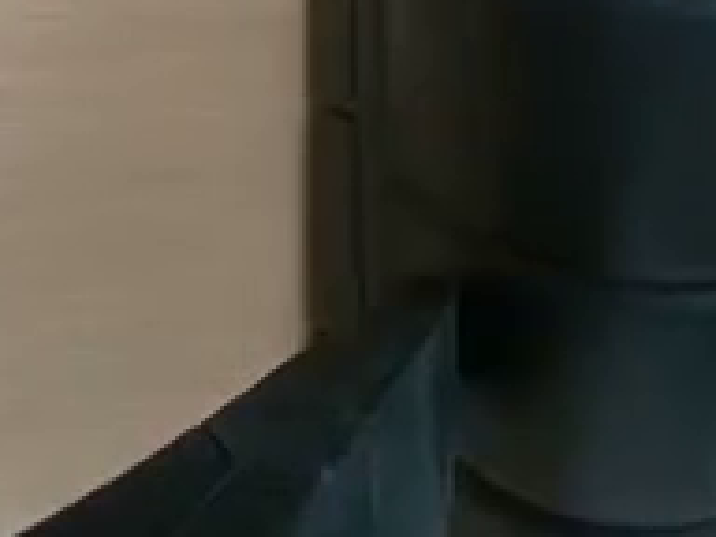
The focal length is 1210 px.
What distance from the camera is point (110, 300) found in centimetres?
13.5

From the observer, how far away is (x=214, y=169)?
0.449ft

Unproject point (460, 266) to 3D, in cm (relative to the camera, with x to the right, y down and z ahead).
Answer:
(0.9, 0.0, 10.0)

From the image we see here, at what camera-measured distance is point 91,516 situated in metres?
0.069

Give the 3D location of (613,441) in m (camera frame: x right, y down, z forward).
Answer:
(0.021, 0.014, 0.099)

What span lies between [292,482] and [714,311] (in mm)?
39

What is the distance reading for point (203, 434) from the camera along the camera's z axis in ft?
0.254

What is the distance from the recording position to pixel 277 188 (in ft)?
0.459

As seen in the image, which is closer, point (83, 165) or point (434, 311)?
point (434, 311)

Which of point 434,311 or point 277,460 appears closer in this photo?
point 277,460

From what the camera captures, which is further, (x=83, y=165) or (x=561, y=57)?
(x=83, y=165)

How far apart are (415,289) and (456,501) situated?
20 millimetres

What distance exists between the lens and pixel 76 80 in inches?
5.10

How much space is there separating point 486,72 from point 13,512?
0.073 meters

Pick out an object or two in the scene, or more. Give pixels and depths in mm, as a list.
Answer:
- strap [669,318]: 92 mm

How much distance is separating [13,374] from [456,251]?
0.178 ft

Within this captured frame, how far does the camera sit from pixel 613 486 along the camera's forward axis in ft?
0.331

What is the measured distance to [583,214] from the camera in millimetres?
92
